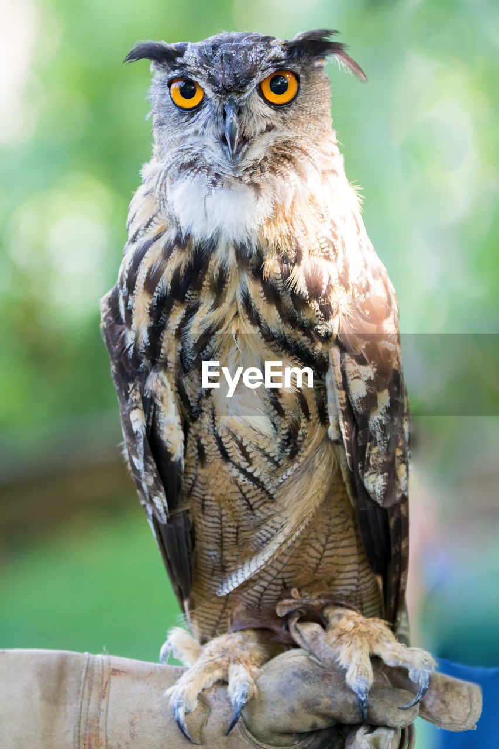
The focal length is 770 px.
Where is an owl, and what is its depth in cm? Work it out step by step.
Location: (243, 308)
Endpoints: (227, 35), (359, 717)
Size in pixels = sqrt((359 - 227)^2 + (717 - 35)^2) = 695 px
Real size: about 53.0 cm
Depth = focal length * real size / size in pixels = 770 * 53.0 / 695 = 58.7 cm
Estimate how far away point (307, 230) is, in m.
0.569
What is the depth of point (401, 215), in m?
0.723
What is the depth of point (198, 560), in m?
0.678
